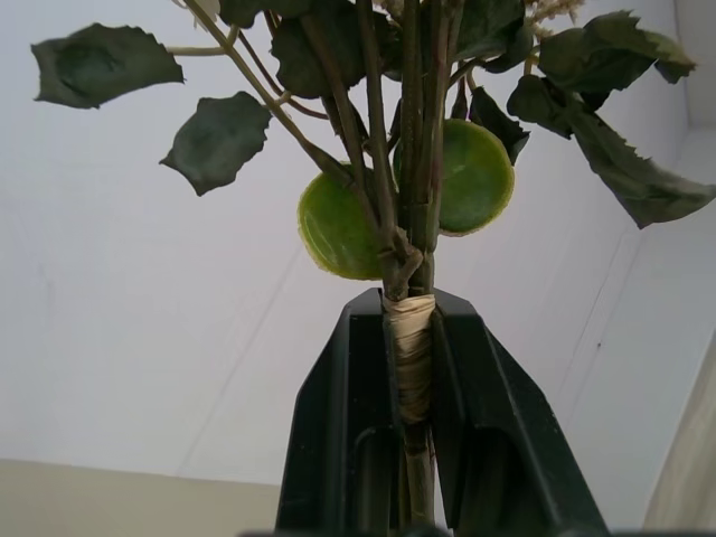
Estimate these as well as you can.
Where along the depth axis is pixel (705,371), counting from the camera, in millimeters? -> Around 1039 mm.
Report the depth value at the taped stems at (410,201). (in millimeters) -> The taped stems at (410,201) sits about 86 mm away.
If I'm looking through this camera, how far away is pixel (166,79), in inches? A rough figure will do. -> 4 in.
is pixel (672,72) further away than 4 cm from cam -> yep
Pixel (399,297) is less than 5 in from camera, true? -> yep
